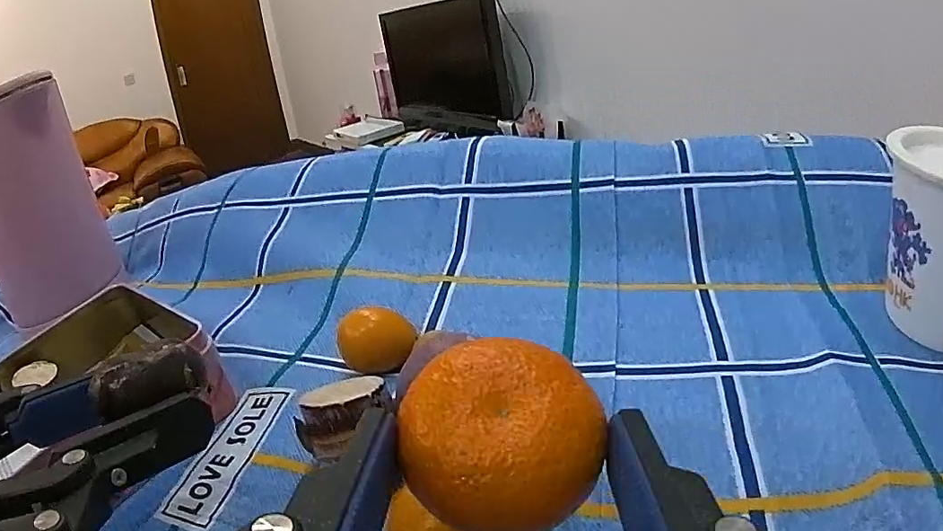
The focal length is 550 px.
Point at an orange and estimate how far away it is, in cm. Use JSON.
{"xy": [500, 421], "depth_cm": 10.9}
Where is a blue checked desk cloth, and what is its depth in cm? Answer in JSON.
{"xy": [709, 279], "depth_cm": 31.3}
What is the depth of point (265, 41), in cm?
391.7
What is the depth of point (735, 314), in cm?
27.7
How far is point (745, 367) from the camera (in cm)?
23.8
